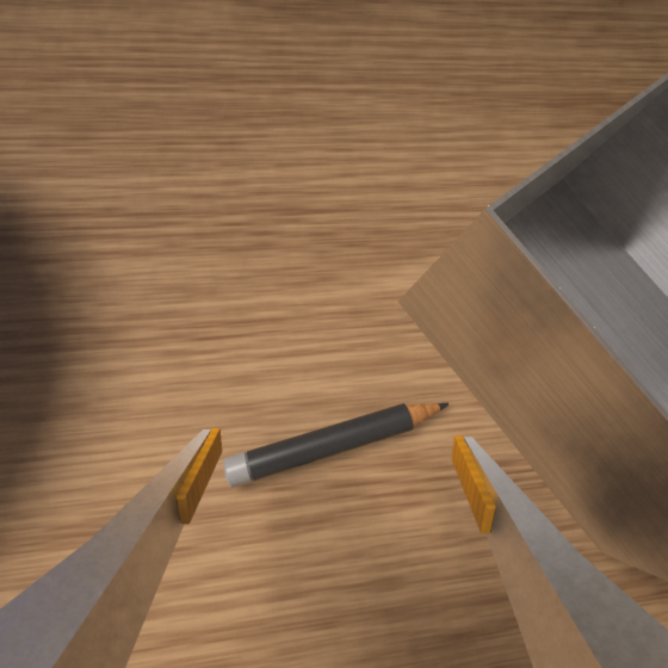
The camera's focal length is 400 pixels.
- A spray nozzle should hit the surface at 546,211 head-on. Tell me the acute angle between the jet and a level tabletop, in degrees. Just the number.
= 90
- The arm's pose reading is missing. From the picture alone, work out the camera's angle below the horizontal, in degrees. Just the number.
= 77
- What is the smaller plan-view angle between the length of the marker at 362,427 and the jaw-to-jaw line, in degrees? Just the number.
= 18
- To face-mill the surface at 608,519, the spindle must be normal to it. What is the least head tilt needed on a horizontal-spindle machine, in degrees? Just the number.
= 0
